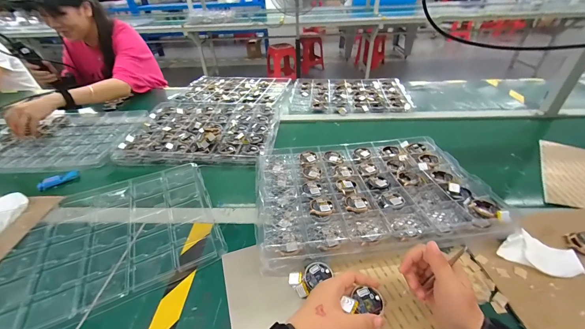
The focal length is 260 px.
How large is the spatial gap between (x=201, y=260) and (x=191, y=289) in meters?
0.049

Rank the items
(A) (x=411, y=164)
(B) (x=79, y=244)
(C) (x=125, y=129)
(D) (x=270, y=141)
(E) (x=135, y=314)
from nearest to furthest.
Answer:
(E) (x=135, y=314), (B) (x=79, y=244), (A) (x=411, y=164), (D) (x=270, y=141), (C) (x=125, y=129)

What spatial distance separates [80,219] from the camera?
52.3 cm

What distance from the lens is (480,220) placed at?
448mm

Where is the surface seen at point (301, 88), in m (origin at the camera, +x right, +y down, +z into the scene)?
(0.039, -0.320, 1.074)

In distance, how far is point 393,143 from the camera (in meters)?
0.649

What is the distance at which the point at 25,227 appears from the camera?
518 millimetres

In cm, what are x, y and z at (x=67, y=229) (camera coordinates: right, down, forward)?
(-44.1, 12.7, 50.2)

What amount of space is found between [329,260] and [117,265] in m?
0.367

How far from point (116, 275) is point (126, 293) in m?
0.044

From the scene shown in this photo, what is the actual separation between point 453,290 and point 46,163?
95.7cm

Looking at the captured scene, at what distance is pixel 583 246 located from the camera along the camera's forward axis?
415mm

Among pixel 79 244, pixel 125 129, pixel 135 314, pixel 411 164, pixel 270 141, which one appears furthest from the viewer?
pixel 125 129

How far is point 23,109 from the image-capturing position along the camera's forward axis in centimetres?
75.4

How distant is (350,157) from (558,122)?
2.676ft

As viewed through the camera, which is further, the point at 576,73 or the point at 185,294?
the point at 576,73

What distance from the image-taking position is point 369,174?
56.7 cm

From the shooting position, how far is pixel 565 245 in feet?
1.410

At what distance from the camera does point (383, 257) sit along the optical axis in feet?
1.443

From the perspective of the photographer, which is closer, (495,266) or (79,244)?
(495,266)

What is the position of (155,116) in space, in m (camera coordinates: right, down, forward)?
(-0.459, -0.160, 0.861)

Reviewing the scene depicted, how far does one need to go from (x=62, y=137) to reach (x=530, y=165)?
4.372 ft

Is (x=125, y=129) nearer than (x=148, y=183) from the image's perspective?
No
